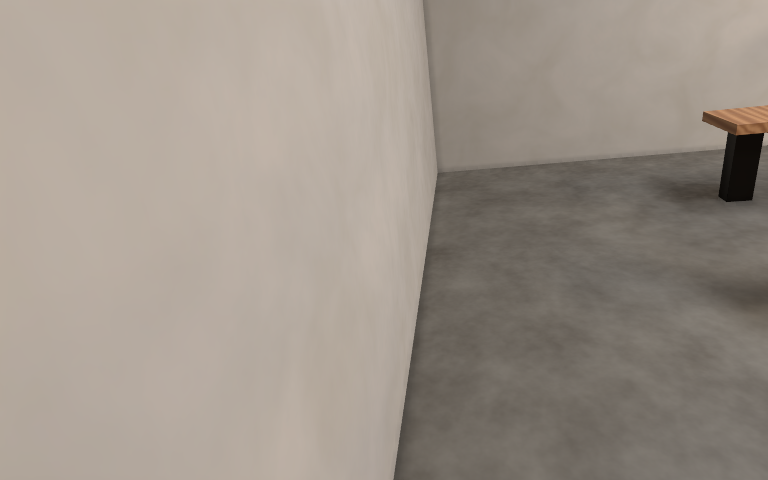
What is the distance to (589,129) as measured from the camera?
338.8 centimetres

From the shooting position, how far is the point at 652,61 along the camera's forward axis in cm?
316.3

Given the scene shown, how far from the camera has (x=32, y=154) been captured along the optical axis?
0.876 feet

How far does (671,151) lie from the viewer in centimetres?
337.2

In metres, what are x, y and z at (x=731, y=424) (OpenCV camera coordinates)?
(0.891, 0.473, 1.257)

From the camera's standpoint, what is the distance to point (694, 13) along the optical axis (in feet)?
9.920

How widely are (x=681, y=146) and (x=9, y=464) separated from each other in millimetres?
3889

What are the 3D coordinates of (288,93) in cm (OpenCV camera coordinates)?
(-12.9, -19.7, 66.1)

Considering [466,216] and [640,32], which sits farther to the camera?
[640,32]

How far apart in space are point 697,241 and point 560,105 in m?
1.508

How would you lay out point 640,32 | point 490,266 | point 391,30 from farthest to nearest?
point 640,32 > point 490,266 > point 391,30

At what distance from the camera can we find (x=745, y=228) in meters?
2.229

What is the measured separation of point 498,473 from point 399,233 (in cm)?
74.2

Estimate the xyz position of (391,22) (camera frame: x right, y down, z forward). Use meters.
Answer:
(0.026, -0.750, 1.691)

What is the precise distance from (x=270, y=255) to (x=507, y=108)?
10.316ft

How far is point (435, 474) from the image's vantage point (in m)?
1.232

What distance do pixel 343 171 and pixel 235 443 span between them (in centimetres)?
56.5

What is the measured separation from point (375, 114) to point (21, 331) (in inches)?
43.82

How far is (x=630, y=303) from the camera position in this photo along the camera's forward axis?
1.804 m

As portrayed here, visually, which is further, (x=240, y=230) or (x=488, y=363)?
(x=488, y=363)

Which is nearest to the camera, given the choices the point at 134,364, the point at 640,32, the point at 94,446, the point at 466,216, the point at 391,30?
the point at 94,446

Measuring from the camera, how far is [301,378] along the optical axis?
2.120 ft

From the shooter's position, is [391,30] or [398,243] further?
[391,30]
